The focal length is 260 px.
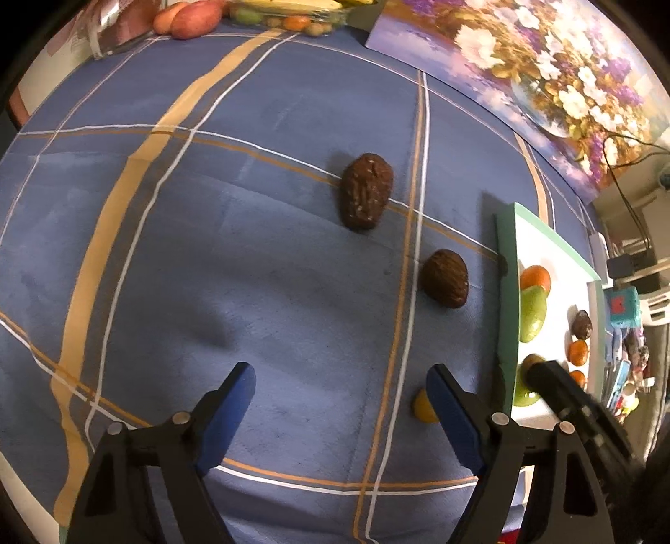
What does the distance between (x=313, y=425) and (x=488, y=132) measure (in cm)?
40.6

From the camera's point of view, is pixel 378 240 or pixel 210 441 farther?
pixel 378 240

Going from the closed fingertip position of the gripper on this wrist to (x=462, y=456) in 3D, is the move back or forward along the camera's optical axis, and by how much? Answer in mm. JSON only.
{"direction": "back", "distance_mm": 63}

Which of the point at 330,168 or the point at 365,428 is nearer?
the point at 365,428

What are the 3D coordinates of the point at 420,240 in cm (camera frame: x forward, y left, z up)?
(19.0, -6.4, 4.2)

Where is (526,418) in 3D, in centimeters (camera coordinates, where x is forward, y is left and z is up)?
(19.2, -19.5, -12.9)

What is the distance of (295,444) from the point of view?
5.36 inches

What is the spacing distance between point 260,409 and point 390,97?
1.033 ft

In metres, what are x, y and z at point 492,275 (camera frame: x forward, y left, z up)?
(0.208, -0.143, 0.018)

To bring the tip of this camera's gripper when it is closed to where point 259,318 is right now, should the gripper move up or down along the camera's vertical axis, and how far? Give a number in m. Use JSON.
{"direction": "up", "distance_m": 0.020}

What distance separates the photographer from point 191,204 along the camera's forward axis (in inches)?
5.74

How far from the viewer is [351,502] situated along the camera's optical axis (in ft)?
0.442

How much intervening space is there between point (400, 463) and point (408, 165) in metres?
0.242

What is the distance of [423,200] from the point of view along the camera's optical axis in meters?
0.200

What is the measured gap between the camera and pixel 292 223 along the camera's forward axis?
0.536ft

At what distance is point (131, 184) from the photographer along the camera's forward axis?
0.436 feet

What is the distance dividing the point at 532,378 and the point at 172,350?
213 mm

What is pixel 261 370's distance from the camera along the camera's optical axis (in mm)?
141

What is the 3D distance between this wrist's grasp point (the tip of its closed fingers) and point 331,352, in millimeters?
24

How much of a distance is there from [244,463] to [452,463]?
0.156 meters

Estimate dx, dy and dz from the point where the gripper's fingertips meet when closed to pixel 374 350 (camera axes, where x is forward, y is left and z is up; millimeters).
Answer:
(32, -23, -2)

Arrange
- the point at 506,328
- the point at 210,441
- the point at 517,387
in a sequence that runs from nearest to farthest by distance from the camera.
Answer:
the point at 210,441 < the point at 517,387 < the point at 506,328

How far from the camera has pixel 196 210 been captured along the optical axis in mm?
146

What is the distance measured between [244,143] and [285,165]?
40 mm

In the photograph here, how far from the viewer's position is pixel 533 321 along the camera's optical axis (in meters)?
0.170

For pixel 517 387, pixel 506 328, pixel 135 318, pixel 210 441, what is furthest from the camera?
pixel 506 328

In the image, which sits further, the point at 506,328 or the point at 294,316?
the point at 506,328
